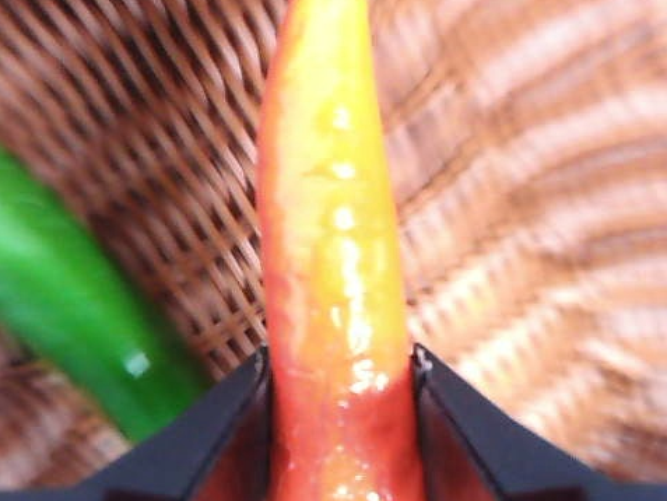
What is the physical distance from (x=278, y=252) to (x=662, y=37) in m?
0.080

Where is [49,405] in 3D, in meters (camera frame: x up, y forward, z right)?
(-0.038, 0.159, -0.070)

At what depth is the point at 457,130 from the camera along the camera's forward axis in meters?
0.159

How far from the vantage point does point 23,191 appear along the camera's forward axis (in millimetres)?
130

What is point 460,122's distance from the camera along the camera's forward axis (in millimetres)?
159

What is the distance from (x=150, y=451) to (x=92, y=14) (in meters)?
0.104

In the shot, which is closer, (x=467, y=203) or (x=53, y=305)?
(x=53, y=305)

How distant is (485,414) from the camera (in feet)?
0.325

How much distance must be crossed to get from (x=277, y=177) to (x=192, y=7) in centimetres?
6.2

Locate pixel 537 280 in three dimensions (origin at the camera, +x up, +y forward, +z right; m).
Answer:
(-0.008, 0.168, 0.054)

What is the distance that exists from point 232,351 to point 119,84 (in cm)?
6.9

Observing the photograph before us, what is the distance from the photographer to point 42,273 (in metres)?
0.129

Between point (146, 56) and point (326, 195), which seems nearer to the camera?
point (326, 195)

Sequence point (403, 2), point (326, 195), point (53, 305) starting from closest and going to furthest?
point (326, 195) < point (53, 305) < point (403, 2)

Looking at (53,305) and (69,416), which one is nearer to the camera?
(53,305)

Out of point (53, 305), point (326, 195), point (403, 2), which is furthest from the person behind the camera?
point (403, 2)

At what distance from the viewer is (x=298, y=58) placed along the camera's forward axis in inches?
4.37

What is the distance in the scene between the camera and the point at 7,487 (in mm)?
142

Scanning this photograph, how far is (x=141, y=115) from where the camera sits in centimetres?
15.0

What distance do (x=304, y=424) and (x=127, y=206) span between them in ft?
0.248

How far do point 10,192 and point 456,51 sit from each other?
10.3 centimetres

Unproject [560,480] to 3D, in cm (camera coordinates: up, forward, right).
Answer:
(-2.9, 8.0, 2.8)

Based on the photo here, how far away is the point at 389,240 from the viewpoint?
0.111 m
